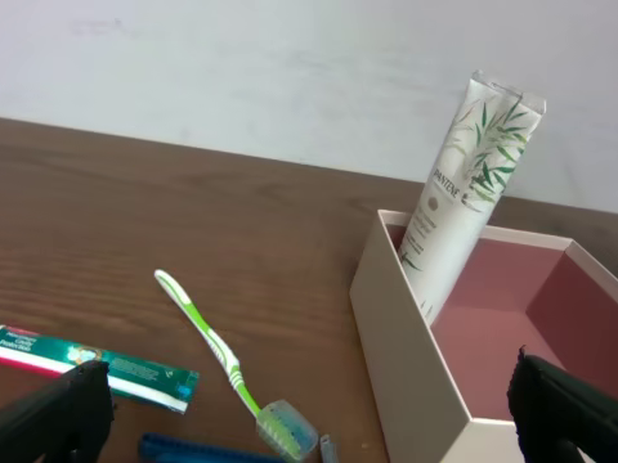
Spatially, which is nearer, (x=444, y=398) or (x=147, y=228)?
(x=444, y=398)

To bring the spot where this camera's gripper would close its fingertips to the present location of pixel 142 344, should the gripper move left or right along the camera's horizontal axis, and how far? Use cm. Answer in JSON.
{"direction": "left", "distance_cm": 11.6}

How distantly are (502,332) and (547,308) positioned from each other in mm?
49

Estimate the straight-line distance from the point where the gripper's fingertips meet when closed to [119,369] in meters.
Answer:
0.205

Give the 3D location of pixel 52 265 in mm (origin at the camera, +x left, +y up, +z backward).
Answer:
(211, -28, -338)

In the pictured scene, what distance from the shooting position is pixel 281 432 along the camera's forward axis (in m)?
0.248

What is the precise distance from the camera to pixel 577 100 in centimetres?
61.6

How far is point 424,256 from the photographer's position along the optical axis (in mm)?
297

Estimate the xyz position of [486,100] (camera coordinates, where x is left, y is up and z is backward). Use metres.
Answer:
(-0.111, 0.082, -0.262)

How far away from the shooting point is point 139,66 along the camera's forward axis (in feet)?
1.721

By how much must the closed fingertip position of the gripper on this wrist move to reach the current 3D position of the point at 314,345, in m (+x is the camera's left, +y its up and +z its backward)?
(-0.007, -0.056, -0.235)

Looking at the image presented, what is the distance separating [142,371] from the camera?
26.1 cm

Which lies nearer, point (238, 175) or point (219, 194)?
point (219, 194)

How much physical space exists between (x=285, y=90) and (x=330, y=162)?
12.6cm

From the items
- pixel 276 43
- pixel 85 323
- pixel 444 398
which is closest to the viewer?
pixel 444 398

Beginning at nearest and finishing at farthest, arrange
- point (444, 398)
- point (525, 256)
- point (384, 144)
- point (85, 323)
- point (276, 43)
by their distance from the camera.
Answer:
1. point (444, 398)
2. point (85, 323)
3. point (525, 256)
4. point (276, 43)
5. point (384, 144)

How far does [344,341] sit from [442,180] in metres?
0.150

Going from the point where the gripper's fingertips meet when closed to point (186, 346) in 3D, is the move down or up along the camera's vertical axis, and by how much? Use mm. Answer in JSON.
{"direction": "down", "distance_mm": 50}

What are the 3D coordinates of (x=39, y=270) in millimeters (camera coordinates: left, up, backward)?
(217, -32, -330)

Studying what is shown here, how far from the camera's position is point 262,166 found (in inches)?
23.11

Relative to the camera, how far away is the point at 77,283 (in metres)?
0.328

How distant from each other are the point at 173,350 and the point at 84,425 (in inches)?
8.76

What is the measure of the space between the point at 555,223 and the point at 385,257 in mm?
465

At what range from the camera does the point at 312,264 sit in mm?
419

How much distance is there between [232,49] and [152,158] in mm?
172

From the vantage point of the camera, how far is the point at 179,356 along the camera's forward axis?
0.292m

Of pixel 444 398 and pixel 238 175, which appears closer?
pixel 444 398
